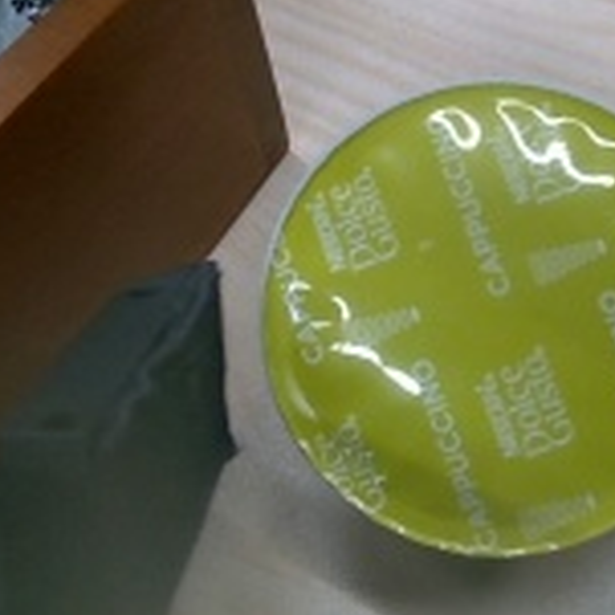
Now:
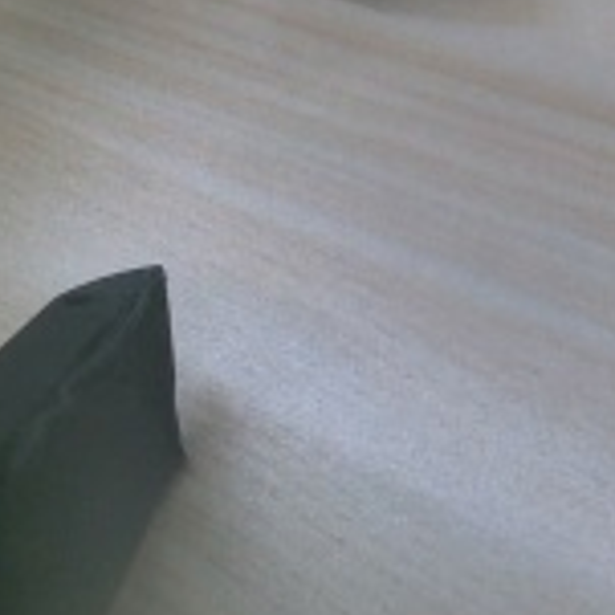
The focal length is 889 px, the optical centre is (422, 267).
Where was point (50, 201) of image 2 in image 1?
out of view
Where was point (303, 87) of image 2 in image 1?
out of view
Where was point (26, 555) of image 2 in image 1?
on the gripper
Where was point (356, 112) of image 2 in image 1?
out of view
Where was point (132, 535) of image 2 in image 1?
on the gripper
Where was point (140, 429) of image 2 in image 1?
on the gripper
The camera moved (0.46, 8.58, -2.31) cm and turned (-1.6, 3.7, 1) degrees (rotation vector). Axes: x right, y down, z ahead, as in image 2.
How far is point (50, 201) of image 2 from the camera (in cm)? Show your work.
Match in image 1: out of view, so can't triangulate
Estimated depth ≈ 12.4 cm
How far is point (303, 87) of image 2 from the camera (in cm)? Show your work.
Match in image 1: out of view, so can't triangulate
Estimated depth ≈ 13.3 cm
